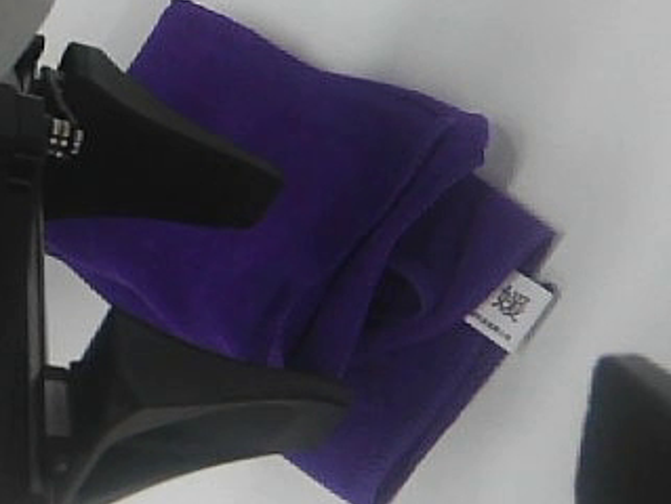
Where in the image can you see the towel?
(295,181)

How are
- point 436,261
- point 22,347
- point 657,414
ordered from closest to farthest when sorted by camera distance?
1. point 657,414
2. point 22,347
3. point 436,261

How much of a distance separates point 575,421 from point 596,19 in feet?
0.48

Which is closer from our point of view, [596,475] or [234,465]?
[596,475]

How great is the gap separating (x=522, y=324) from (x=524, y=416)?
0.03 m

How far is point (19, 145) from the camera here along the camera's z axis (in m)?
0.23

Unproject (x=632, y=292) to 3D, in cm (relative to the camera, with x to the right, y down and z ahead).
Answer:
(10.2, 1.3, 38.0)

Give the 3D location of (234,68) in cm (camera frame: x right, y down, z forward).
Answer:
(-4.1, -7.5, 42.4)

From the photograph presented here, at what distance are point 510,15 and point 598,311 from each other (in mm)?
116

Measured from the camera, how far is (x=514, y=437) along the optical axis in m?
0.38

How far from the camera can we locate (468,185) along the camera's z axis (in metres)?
0.38

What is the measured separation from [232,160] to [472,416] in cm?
14.8

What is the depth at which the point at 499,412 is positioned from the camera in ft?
1.25

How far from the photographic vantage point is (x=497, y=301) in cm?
37.2

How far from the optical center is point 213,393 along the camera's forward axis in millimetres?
216

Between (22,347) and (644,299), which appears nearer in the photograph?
(22,347)

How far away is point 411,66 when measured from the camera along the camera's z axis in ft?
1.35

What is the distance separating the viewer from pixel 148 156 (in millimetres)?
279
